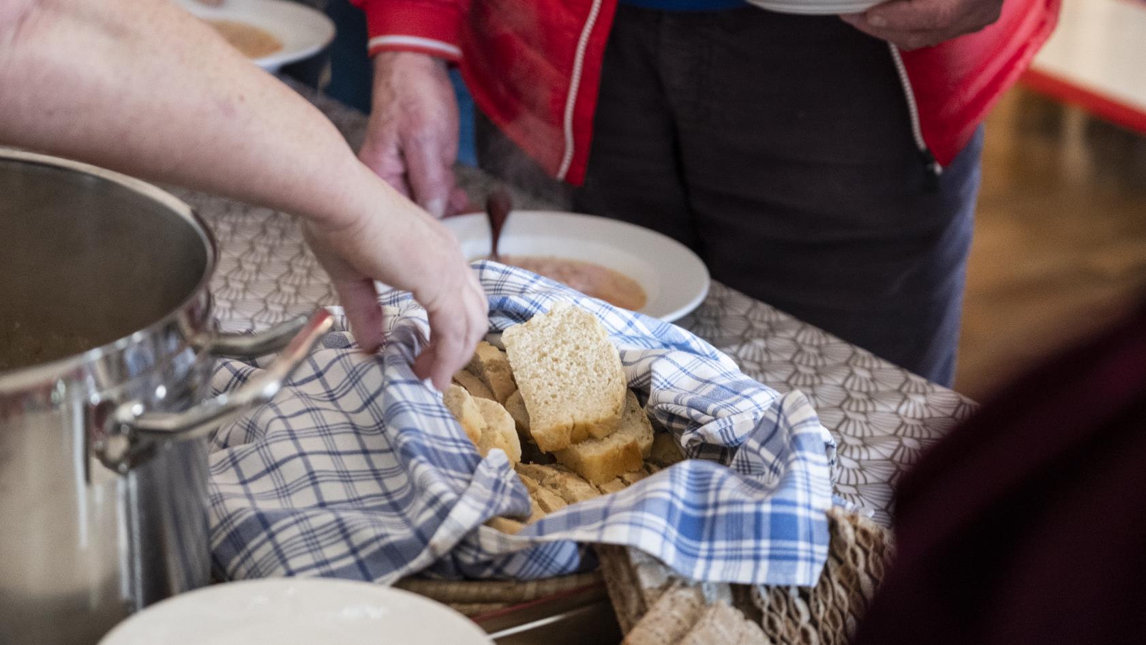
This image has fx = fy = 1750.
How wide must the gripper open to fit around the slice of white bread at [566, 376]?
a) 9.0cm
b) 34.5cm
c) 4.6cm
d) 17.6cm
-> a) 9.0cm
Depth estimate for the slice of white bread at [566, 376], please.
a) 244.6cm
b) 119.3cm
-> b) 119.3cm
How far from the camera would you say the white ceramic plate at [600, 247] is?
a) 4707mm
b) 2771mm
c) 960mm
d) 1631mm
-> d) 1631mm
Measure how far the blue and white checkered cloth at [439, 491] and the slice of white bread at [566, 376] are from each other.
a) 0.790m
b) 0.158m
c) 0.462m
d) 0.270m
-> b) 0.158m
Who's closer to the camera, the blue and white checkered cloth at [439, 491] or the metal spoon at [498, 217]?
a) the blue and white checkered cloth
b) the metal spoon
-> a) the blue and white checkered cloth
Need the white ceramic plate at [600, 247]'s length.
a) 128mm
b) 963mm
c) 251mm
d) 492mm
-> c) 251mm
